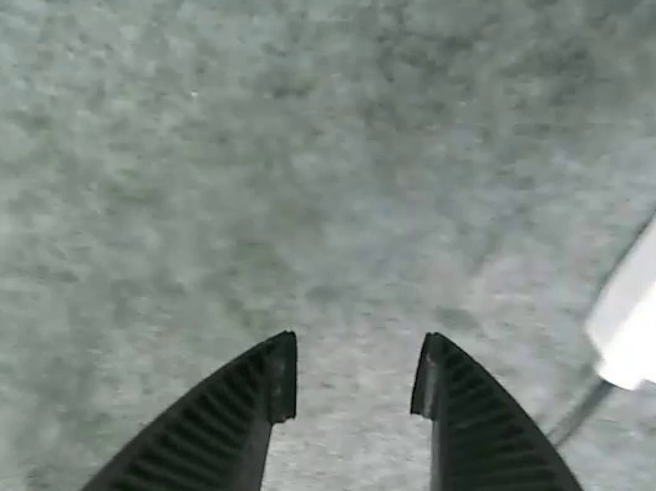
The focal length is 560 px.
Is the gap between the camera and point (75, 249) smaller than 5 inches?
no
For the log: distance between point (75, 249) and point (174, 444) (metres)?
approximately 0.105 metres
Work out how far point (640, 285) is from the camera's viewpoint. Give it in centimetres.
approximately 15.7 centimetres
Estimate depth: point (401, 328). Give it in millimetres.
approximately 184 millimetres
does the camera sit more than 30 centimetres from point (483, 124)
no
